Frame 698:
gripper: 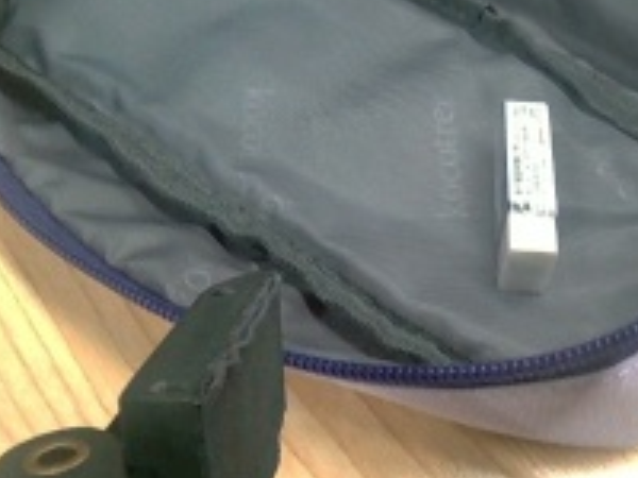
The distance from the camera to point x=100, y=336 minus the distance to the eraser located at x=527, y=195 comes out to 2 centimeters.
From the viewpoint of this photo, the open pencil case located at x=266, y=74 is 19 centimeters away.
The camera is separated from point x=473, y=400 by 12 centimeters.
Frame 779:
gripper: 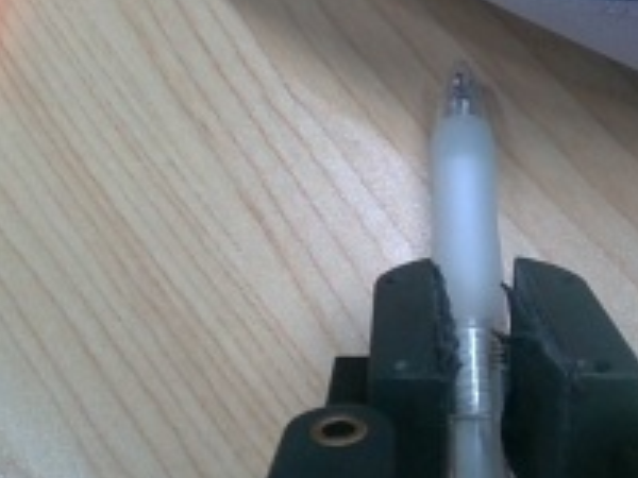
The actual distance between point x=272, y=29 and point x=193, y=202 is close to 4 centimeters.
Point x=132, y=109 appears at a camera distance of 15 centimeters.
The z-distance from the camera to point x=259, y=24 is 15 centimeters.
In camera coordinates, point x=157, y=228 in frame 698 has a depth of 16 centimeters.
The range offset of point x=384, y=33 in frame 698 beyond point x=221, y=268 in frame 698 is 5 centimeters.
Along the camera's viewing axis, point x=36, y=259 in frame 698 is 18 centimeters out.
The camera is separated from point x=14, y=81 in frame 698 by 19 centimeters.
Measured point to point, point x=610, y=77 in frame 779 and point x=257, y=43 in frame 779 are 7 centimeters apart.
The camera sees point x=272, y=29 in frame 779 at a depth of 15 centimeters.
